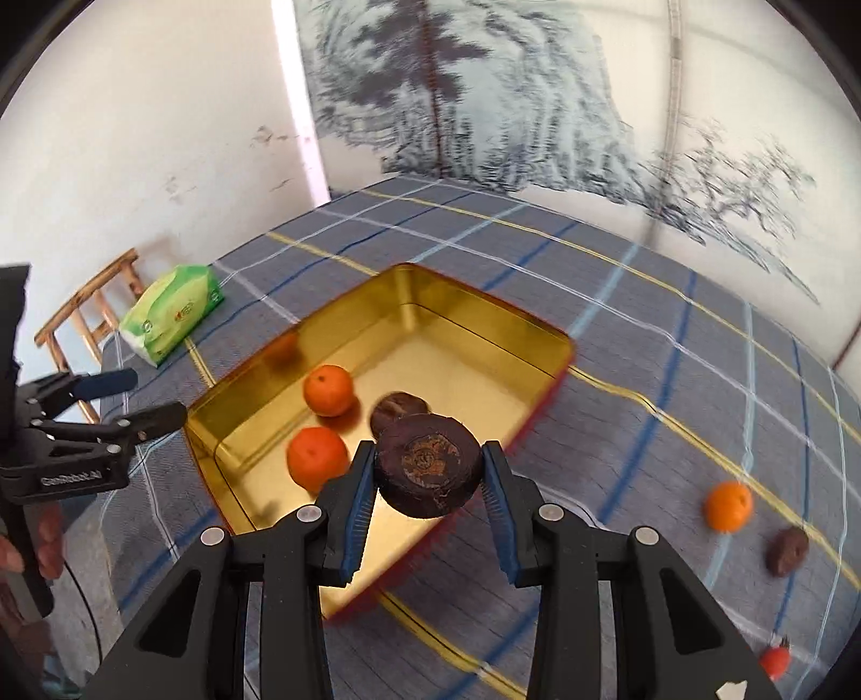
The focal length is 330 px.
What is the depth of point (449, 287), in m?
0.275
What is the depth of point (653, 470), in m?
0.188
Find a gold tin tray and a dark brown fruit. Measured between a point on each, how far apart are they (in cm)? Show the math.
Gold tin tray: at (485, 363), depth ≈ 26.7 cm
Dark brown fruit: at (429, 467), depth ≈ 10.4 cm
Gap in the image plane ≈ 5.8 cm
Depth gap = 26.7 − 10.4 = 16.3 cm
Total distance = √(gap in the image plane² + depth gap²) = √(5.8² + 16.3²) = 17.3 cm
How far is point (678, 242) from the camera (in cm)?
45.0
